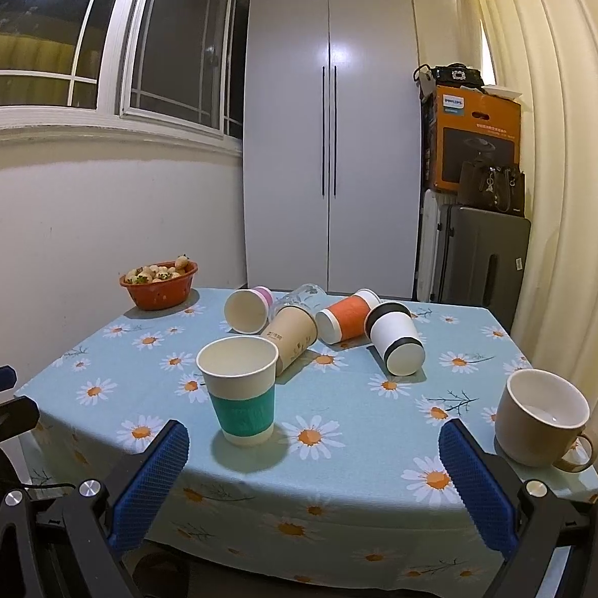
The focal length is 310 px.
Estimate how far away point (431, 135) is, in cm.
122.5
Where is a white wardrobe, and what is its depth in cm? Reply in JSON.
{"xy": [330, 145], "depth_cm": 146.9}
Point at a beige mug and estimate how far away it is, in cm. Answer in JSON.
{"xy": [554, 432], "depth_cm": 20.2}
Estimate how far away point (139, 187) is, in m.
0.884
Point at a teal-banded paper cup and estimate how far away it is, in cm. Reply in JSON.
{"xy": [245, 384], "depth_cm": 25.0}
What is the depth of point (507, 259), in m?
1.084
